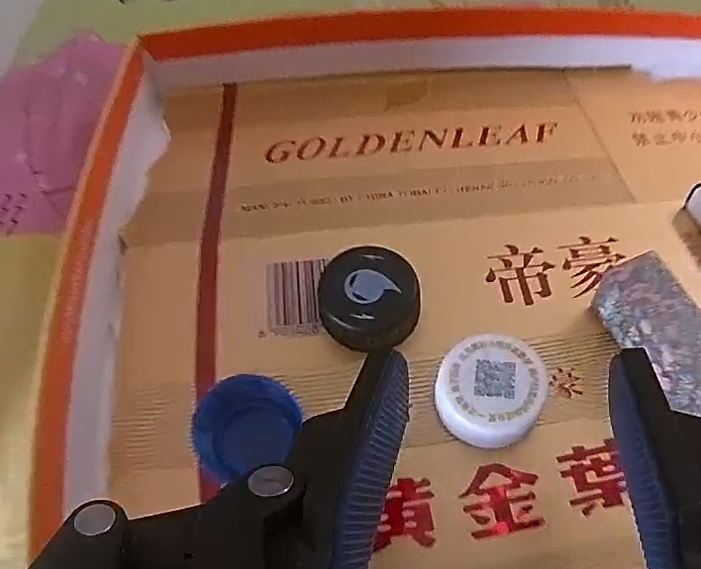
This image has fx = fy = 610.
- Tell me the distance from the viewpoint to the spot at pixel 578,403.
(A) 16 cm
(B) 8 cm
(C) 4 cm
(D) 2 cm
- A
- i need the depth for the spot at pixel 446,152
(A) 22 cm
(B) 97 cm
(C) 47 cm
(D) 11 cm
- A
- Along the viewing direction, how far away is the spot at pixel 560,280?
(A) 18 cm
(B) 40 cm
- A
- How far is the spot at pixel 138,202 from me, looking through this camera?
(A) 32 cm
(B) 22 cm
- B
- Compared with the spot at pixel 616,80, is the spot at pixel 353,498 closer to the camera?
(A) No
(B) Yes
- B
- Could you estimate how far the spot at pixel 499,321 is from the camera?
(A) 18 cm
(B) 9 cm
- A
